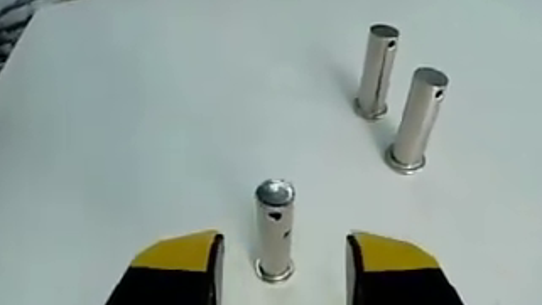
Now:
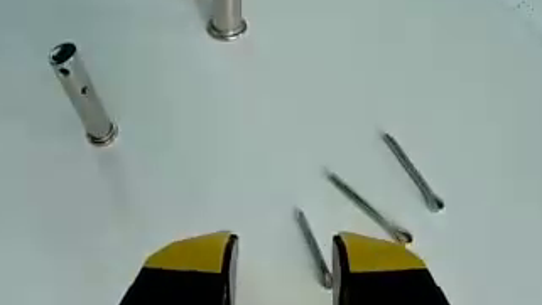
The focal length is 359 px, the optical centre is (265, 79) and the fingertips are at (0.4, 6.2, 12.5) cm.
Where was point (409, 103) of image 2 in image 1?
out of view
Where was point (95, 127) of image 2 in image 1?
[275, 265]
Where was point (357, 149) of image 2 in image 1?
[533, 291]
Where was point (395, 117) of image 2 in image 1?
out of view
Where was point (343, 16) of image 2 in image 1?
[510, 150]
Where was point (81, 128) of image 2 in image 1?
[254, 261]
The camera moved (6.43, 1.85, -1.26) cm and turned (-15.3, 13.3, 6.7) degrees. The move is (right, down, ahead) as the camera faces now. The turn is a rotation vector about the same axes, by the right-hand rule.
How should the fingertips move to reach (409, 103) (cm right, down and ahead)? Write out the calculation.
Same point in image 1: out of view, so can't triangulate
Depth ~ 20.6 cm
Right of the camera ~ 8.8 cm
Down from the camera ~ 1.5 cm
Offset = (right, down, depth) - fingertips = (8.8, 1.5, 20.6) - (0.4, 6.2, 12.5) = (8.4, -4.7, 8.1) cm
If I closed now, would that point be between the fingertips? no
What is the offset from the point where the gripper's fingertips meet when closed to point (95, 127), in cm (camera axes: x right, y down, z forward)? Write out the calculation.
Same point in image 1: (275, 265)
Lens distortion: too large to triangulate
Depth ~ 16.6 cm
Right of the camera ~ -8.6 cm
Down from the camera ~ 2.4 cm
Offset = (right, down, depth) - fingertips = (-8.6, 2.4, 16.6) - (0.4, 6.2, 12.5) = (-9.0, -3.8, 4.1) cm
If I closed now, would that point be between the fingertips? no
